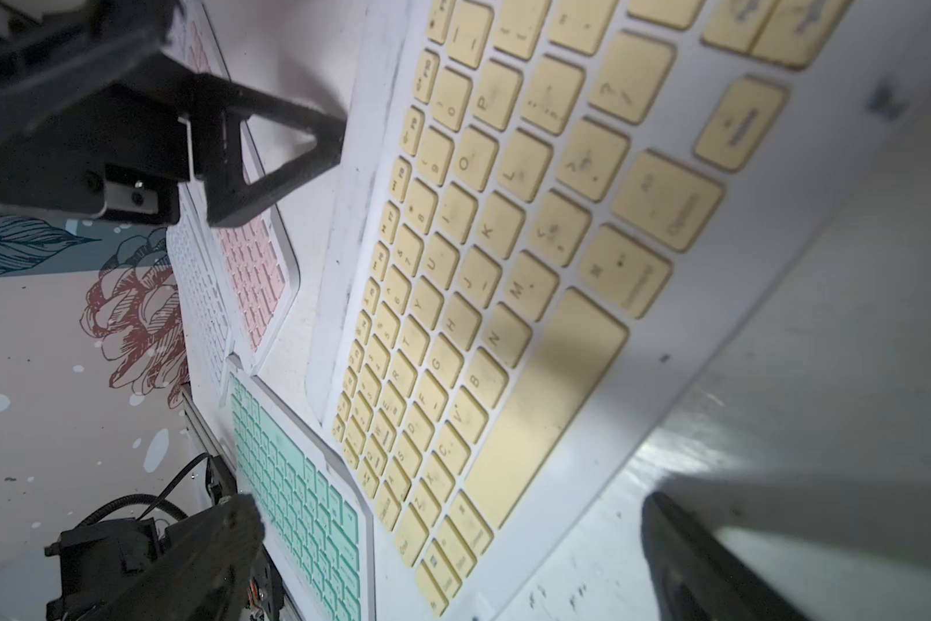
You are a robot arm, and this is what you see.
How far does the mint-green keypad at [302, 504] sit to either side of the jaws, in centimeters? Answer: 10.2 left
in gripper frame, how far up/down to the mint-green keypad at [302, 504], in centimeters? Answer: 15.4 down
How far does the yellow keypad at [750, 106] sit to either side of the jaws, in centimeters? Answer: 5.4 right
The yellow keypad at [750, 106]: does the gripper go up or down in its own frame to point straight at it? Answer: up
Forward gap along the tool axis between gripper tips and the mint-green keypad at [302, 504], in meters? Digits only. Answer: 0.116
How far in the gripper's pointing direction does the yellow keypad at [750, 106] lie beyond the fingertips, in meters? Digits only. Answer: 0.016
